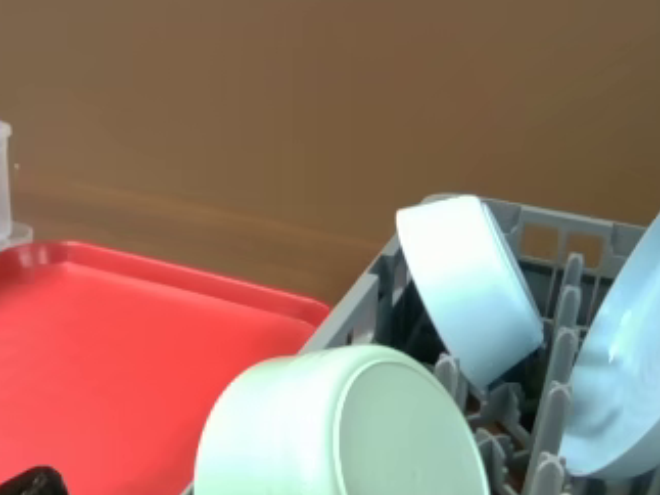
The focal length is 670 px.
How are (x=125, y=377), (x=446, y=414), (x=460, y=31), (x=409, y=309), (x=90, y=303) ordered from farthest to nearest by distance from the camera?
(x=460, y=31), (x=90, y=303), (x=125, y=377), (x=409, y=309), (x=446, y=414)

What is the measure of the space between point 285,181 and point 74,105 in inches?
9.93

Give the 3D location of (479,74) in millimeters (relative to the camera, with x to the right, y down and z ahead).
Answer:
(132, -151, 574)

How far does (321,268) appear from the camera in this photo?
0.60 m

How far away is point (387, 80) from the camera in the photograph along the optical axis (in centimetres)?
60.7

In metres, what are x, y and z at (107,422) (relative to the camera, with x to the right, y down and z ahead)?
(-0.127, 0.101, 0.393)

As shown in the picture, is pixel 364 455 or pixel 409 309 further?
pixel 409 309

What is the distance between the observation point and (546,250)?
1.605 ft

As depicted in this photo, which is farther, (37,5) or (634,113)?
(37,5)

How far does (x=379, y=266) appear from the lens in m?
0.38

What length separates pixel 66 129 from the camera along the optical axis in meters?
0.76

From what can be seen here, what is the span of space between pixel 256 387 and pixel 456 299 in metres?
0.14

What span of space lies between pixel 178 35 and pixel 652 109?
44.7cm

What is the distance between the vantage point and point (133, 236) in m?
0.64

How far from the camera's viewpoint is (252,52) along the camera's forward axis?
0.65 metres

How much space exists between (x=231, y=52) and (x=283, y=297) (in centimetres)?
27.2

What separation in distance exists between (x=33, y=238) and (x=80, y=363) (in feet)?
0.74

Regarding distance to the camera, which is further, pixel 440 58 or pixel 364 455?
pixel 440 58

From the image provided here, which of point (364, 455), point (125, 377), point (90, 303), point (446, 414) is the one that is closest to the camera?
point (364, 455)

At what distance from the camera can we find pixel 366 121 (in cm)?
62.7

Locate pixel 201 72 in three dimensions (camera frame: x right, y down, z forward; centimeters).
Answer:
(-12.5, -17.3, 67.2)

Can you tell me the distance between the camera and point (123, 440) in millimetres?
379

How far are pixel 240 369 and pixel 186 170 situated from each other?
1.085ft
